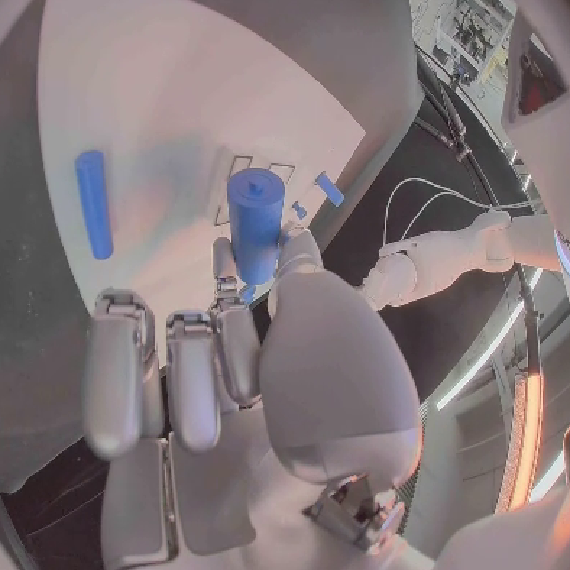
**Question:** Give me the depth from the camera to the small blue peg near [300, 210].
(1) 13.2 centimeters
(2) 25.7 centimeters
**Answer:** 2

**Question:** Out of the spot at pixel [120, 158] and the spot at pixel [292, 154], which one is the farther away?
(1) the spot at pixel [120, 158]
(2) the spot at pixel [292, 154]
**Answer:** 2

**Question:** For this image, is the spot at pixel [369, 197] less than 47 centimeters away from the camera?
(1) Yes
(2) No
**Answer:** 2

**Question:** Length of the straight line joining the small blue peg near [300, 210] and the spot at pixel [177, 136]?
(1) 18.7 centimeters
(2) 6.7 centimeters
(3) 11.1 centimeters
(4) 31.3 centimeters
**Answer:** 1

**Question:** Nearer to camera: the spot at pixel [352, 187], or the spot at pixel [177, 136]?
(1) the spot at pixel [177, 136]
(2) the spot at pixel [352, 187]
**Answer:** 1

